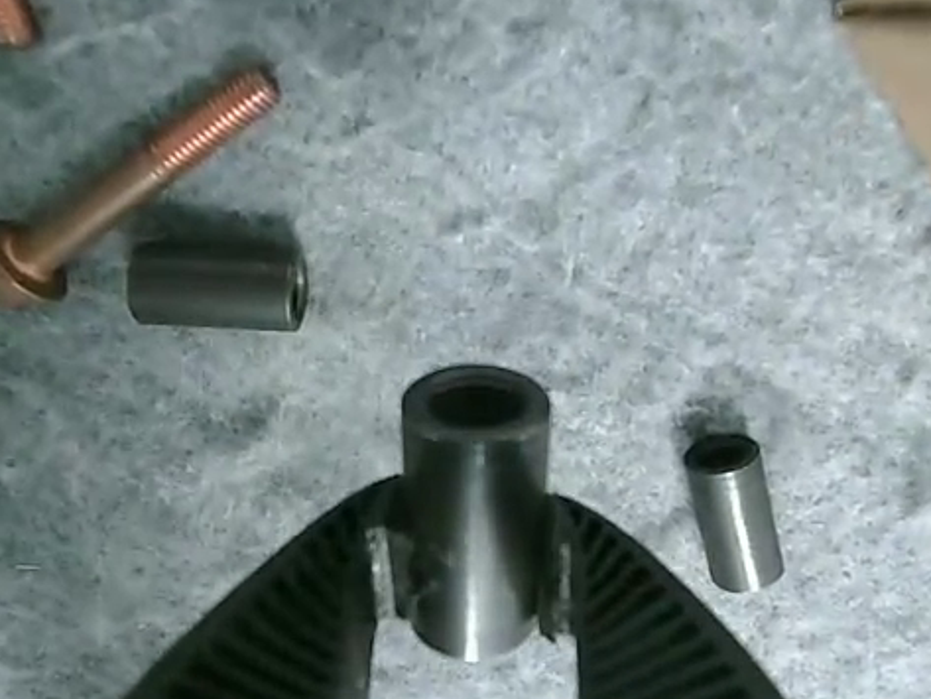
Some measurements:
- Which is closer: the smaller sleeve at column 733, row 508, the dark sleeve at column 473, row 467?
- the dark sleeve
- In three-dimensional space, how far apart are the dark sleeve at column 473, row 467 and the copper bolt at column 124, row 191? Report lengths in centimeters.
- about 11.8 centimeters
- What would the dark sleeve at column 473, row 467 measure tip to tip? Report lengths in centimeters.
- about 3.9 centimeters
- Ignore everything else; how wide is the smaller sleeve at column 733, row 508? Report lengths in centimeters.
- about 1.7 centimeters
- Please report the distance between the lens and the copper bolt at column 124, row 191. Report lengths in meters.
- about 0.184 meters
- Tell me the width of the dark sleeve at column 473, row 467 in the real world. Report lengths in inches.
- about 0.8 inches
